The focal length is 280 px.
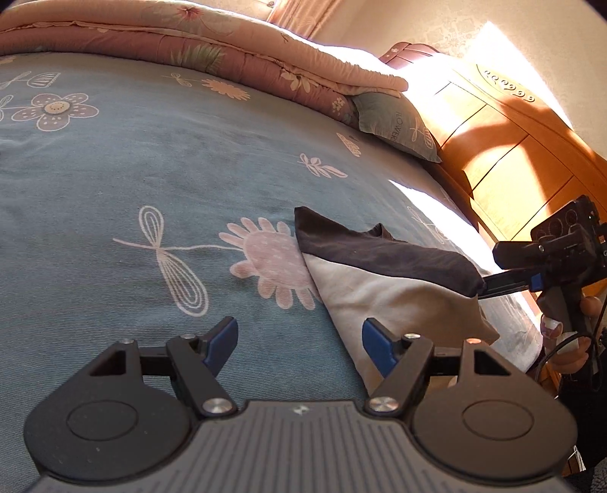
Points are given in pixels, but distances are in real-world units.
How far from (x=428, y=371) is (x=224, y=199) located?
1.068ft

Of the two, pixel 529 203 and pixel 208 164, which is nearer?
pixel 208 164

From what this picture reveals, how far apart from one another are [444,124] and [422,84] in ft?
1.096

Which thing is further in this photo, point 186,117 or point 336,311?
point 186,117

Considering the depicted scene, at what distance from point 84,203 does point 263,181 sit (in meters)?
0.270

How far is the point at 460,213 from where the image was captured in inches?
37.05

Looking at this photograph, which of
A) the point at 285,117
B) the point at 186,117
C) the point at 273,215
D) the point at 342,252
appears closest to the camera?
the point at 342,252

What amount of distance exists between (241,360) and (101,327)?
0.387 feet

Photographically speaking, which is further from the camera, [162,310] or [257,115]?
[257,115]

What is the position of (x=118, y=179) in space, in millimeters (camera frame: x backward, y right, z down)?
(-273, -213, -90)

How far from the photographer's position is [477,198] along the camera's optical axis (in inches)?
36.39

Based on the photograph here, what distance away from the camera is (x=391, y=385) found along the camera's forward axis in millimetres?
69

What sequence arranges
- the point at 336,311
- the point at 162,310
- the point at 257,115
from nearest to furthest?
the point at 162,310
the point at 336,311
the point at 257,115

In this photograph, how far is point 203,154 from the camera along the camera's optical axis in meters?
0.395

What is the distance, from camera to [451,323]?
0.201 m

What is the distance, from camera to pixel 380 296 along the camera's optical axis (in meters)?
0.238

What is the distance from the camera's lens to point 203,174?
1.195ft

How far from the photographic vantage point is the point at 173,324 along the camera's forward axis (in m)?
0.208

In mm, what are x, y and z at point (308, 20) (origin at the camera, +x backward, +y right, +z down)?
(-1726, 65, -1945)

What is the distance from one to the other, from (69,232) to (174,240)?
11.1cm

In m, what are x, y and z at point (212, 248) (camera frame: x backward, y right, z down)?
(-0.283, -0.091, -0.009)

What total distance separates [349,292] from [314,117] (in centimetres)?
73.3

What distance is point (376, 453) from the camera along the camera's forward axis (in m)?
0.047
